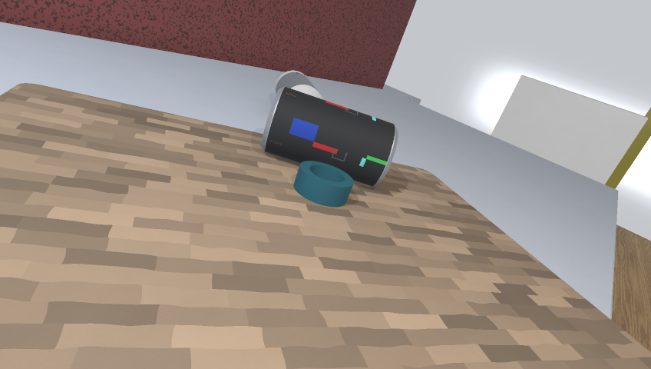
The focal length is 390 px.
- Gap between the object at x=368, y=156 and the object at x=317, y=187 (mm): 8
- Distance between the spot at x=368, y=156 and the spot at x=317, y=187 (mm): 71
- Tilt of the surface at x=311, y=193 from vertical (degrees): 0
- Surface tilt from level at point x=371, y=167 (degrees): 79
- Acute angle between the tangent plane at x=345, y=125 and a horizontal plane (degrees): 48
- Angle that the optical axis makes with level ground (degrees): 21
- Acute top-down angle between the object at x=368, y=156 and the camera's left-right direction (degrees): 1
